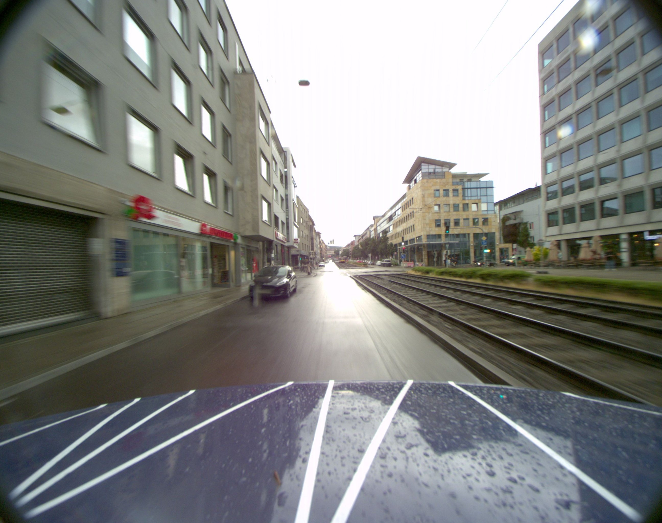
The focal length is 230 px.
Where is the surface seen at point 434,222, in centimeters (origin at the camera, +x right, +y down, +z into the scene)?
(2245, -920, 5109)

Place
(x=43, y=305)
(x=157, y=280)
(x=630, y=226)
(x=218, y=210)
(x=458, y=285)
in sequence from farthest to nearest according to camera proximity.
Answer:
(x=630, y=226)
(x=458, y=285)
(x=218, y=210)
(x=157, y=280)
(x=43, y=305)

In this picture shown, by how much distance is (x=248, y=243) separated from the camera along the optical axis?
1710cm

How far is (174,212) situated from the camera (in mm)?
9215

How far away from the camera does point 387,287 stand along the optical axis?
51.3 ft

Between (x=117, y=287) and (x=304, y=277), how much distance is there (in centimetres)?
1893

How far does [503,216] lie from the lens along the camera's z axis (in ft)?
208

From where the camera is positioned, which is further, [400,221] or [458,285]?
[400,221]

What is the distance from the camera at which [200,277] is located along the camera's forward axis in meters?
11.6

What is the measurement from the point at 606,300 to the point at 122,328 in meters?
14.4

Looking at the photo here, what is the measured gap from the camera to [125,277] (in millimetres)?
6864

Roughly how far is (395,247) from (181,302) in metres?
71.6

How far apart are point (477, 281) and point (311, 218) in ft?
215

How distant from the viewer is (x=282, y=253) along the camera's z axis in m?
30.6

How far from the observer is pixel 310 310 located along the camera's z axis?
795cm

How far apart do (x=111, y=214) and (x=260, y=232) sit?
9329mm

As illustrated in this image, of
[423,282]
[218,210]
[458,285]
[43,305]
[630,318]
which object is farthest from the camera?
[423,282]

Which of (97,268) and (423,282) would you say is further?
(423,282)

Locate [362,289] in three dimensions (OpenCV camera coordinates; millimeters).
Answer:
(1929, 1580, 14704)

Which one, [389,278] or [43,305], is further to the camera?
[389,278]

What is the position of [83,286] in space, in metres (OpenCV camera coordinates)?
(-6.49, 0.59, 6.08)

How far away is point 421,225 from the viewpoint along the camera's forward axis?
52731mm

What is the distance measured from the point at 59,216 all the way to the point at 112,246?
1.37 m
